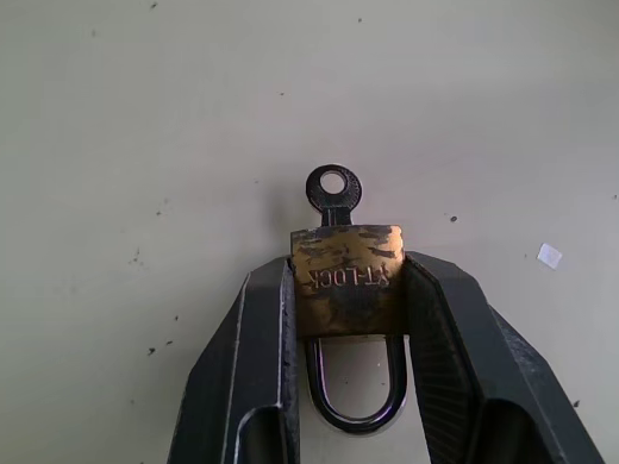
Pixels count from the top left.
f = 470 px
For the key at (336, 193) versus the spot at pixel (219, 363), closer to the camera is the spot at pixel (219, 363).
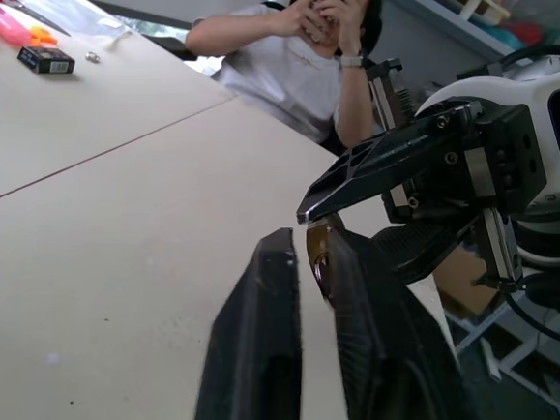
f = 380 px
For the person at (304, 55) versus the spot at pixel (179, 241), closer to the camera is the spot at pixel (179, 241).
